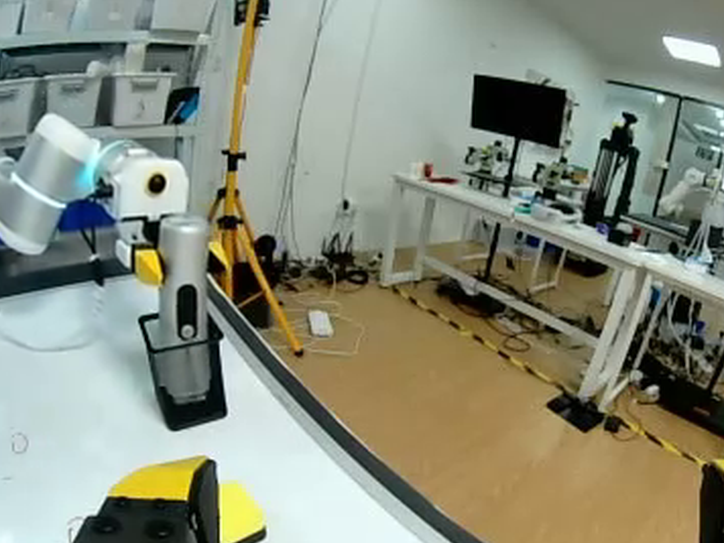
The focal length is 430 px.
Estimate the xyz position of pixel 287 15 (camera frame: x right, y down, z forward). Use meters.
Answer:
(-0.544, -1.571, 2.315)

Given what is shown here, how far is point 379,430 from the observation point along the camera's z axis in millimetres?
1543

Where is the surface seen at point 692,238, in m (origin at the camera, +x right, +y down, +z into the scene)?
(2.075, -0.228, 2.131)

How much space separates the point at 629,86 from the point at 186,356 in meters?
6.216

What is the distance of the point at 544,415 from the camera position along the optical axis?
166.6 cm

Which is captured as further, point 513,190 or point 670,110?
point 670,110

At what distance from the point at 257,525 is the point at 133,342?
35.6cm

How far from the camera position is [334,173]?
2.956 metres

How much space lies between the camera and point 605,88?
190.22 inches

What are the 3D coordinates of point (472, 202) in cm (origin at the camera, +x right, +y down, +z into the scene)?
(56.0, -35.8, 212.6)

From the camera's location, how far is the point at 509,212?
6.457ft

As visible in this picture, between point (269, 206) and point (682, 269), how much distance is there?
2374 millimetres

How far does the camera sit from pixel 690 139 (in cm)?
410.5

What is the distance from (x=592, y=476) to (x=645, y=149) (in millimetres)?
5015

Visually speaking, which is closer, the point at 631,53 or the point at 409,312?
the point at 409,312

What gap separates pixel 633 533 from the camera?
1016mm

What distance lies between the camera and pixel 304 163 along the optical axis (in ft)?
9.150

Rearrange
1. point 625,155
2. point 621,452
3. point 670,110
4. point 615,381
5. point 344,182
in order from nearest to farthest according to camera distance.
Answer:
point 621,452
point 615,381
point 344,182
point 625,155
point 670,110

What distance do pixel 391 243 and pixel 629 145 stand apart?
2.674 metres

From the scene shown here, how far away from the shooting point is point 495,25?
331.9cm

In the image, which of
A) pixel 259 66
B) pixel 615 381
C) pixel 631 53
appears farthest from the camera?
pixel 631 53

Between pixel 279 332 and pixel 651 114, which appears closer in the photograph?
pixel 279 332

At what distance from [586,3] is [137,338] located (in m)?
4.312
